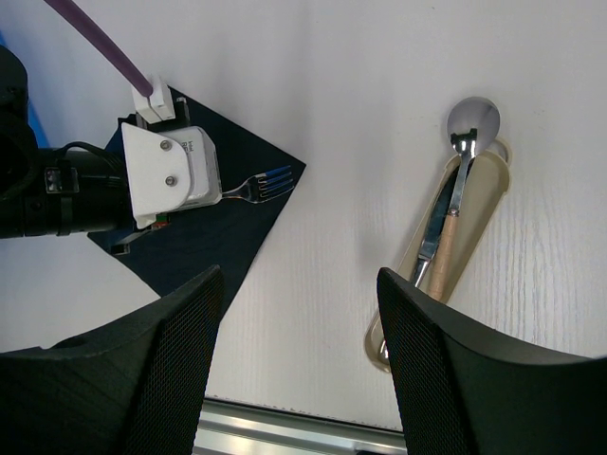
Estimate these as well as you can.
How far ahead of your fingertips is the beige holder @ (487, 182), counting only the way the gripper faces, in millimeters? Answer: 134 mm
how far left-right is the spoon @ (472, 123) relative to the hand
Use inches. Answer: Right by 5.3 in
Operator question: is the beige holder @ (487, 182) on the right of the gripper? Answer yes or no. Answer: Yes
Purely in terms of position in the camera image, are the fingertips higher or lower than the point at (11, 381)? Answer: Higher
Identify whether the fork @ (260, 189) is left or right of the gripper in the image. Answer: Left
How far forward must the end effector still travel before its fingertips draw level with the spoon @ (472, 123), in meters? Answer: 0.169 m
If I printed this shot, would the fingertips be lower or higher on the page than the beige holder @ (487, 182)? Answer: Lower
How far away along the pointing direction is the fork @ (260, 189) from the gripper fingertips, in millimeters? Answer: 173 mm
